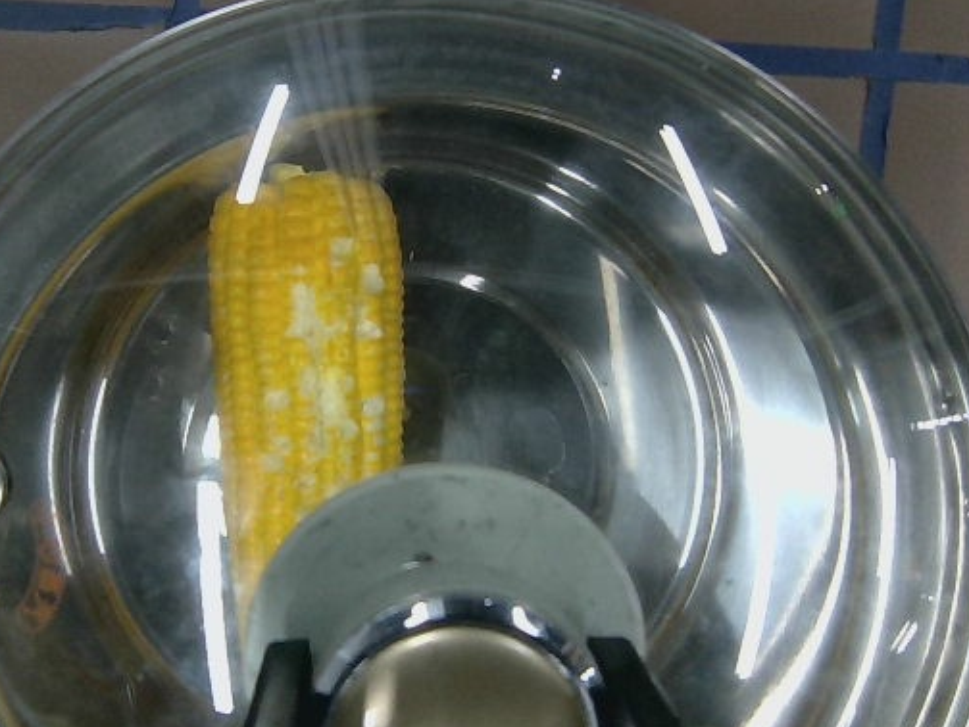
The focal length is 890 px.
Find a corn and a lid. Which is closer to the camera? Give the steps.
Corn: pixel (306, 260), depth ≈ 21.6 cm
Lid: pixel (677, 318), depth ≈ 25.7 cm
Comparison: 21.6 < 25.7
Closer: corn
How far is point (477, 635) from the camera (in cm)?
12.5
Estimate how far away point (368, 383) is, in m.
0.22
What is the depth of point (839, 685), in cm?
21.6
